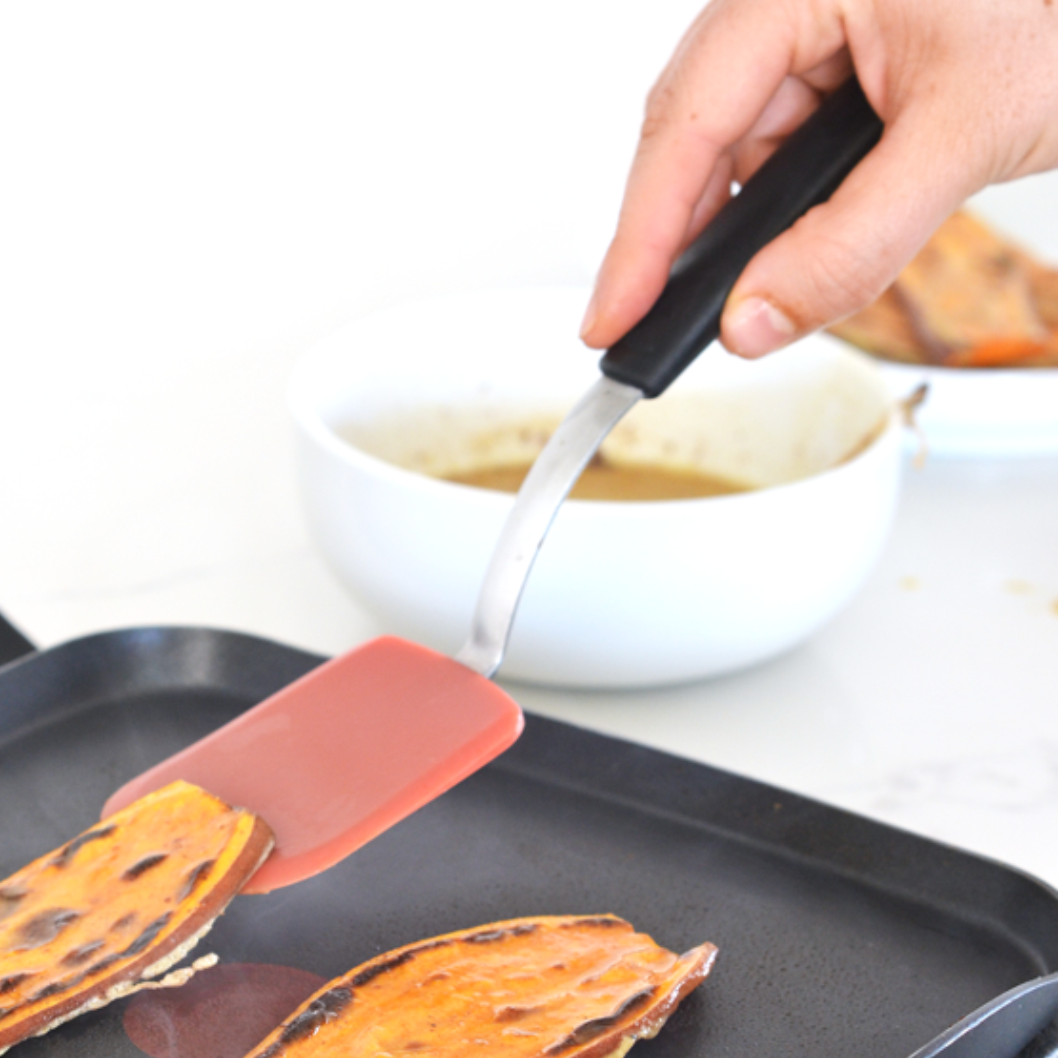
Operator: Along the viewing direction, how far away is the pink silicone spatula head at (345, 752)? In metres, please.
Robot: around 0.622 metres
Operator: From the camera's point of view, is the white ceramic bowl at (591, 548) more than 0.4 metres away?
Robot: yes
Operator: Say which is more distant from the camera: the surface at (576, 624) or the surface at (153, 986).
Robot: the surface at (576, 624)
